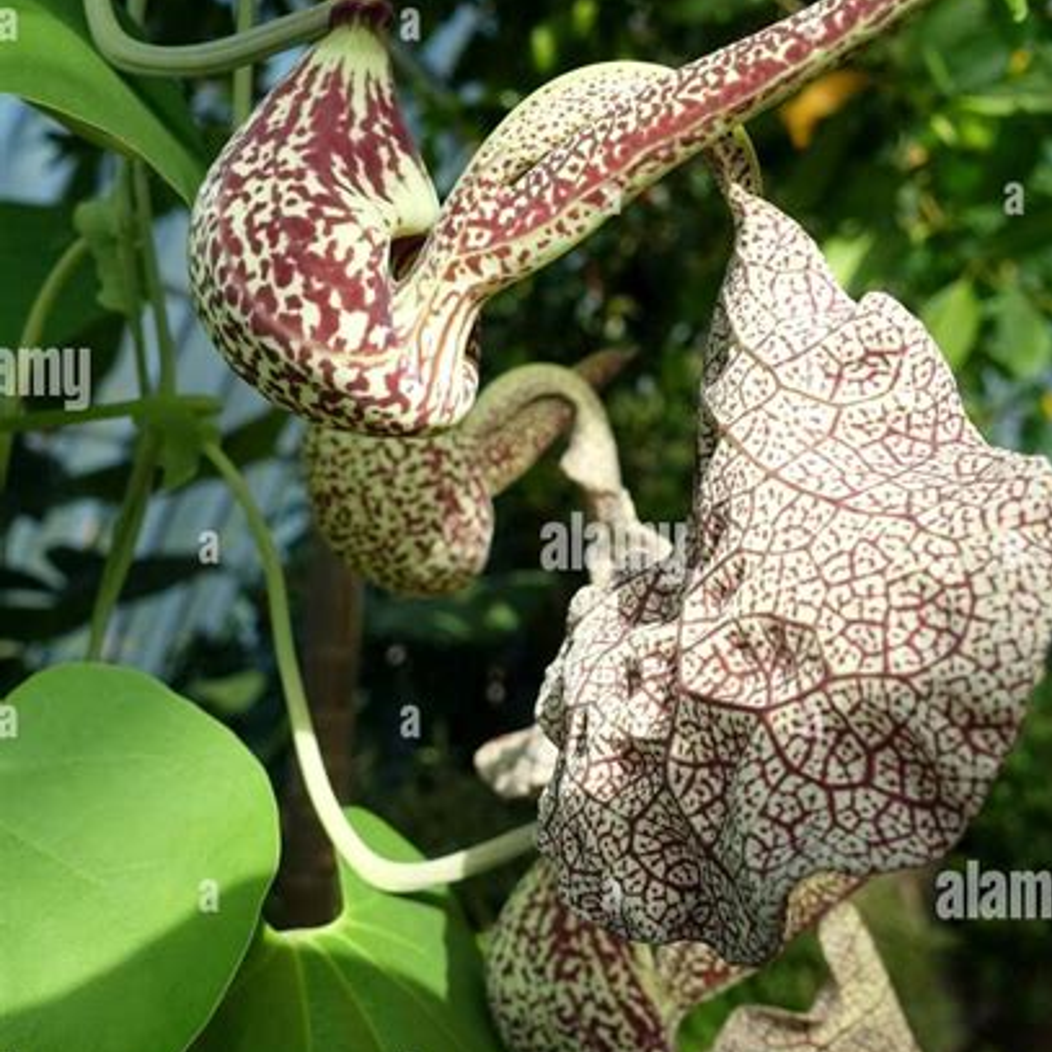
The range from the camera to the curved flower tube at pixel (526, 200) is 31.6 cm.
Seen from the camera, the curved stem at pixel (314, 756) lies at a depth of 38.5 cm.
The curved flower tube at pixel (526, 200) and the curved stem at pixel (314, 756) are 10.2 cm apart.
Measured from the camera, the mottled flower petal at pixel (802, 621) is 30.0 cm away.
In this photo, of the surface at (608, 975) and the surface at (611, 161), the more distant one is the surface at (608, 975).
